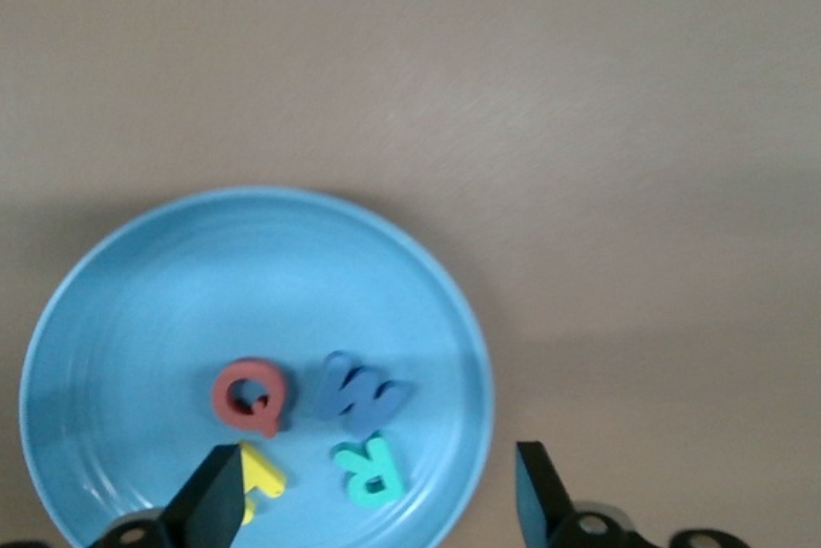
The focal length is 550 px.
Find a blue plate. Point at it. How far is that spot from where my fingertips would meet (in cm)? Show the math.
Where the fingertips would meet: pixel (379, 457), depth ≈ 16.4 cm
Blue plate: pixel (290, 276), depth ≈ 24.5 cm
Forward = object depth − fingertip depth = 24.5 − 16.4 = 8.1 cm
Right of the fingertips ≈ -4.5 cm
Down from the fingertips ≈ -5.1 cm
Distance = √(forward² + right² + down²) = √(8.1² + (-4.5)² + (-5.1)²) = 10.6 cm
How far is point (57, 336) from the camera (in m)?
0.226
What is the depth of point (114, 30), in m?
0.231
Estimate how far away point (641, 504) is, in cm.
28.7
